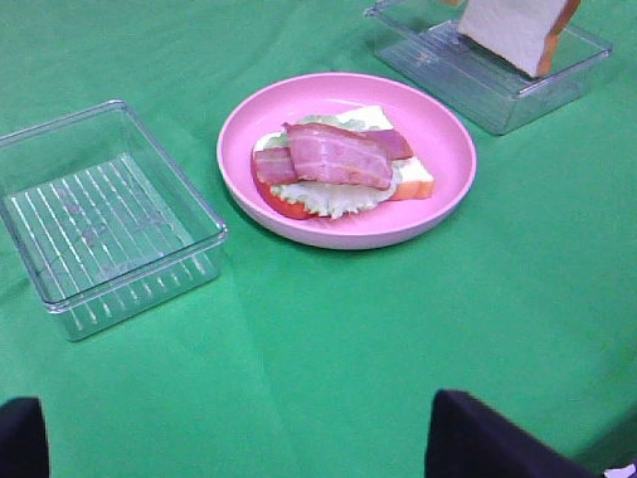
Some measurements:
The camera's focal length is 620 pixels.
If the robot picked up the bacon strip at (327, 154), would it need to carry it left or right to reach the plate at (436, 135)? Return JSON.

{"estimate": "right"}

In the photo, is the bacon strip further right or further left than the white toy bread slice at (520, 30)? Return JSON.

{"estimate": "left"}

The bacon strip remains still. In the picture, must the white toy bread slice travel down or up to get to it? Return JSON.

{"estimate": "down"}

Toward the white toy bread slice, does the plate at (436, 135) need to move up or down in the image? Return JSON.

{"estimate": "up"}

